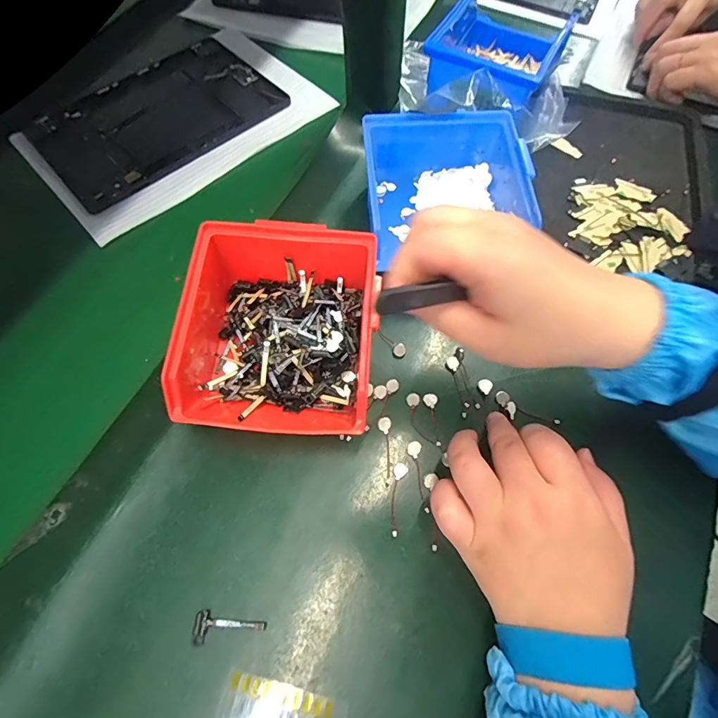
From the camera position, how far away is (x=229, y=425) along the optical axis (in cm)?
25.0

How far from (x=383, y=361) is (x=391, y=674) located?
19.4cm

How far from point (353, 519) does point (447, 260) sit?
175mm

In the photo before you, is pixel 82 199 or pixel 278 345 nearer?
pixel 278 345

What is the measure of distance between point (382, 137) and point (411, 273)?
198 millimetres

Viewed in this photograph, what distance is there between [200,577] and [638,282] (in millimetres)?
298

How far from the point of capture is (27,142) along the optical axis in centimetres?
40.7

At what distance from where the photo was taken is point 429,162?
0.37 m

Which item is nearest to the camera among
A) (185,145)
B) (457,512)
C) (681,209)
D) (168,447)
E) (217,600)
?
(457,512)

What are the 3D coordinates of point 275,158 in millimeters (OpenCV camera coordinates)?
(-81, -194, 401)

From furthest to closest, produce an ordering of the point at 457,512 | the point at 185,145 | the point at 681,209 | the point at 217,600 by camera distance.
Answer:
1. the point at 185,145
2. the point at 681,209
3. the point at 217,600
4. the point at 457,512

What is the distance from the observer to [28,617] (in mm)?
241

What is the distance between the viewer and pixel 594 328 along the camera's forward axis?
7.34 inches

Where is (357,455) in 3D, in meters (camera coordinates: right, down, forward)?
(-0.001, 0.067, 0.286)

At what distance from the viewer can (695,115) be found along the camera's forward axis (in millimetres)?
408

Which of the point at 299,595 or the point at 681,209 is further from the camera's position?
the point at 681,209

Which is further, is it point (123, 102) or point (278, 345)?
point (123, 102)

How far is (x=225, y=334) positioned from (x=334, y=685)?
23.3 cm

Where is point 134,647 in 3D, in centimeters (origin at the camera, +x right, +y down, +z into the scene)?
(-13.0, 16.7, 24.0)

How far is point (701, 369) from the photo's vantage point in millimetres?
186

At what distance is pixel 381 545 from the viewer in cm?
26.1

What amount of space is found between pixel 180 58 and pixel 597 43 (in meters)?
0.47

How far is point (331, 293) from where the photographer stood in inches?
12.32
